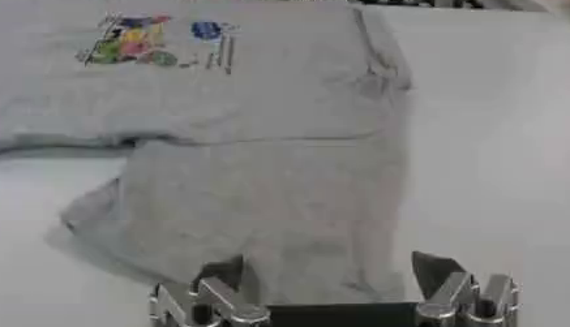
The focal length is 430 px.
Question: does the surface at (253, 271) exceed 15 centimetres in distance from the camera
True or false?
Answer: true

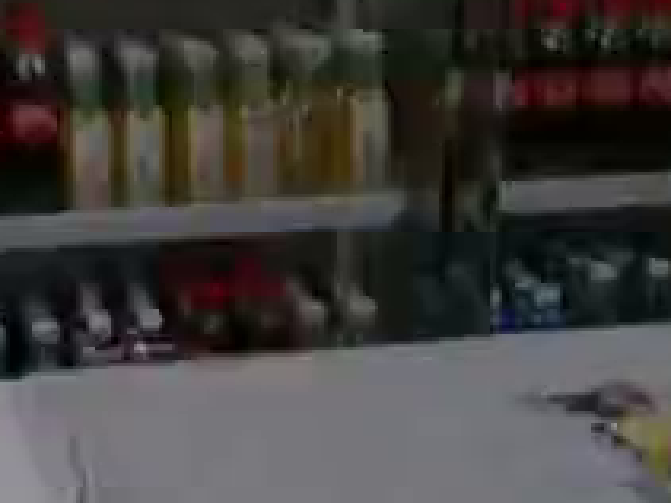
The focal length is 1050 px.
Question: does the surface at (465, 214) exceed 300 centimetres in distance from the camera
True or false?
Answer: false

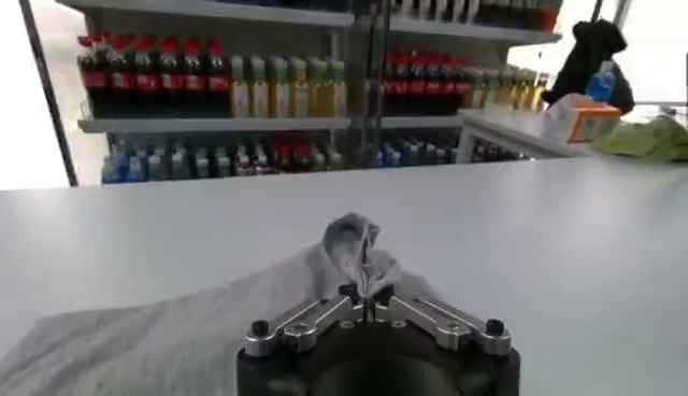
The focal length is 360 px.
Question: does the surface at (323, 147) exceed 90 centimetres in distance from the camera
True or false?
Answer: true

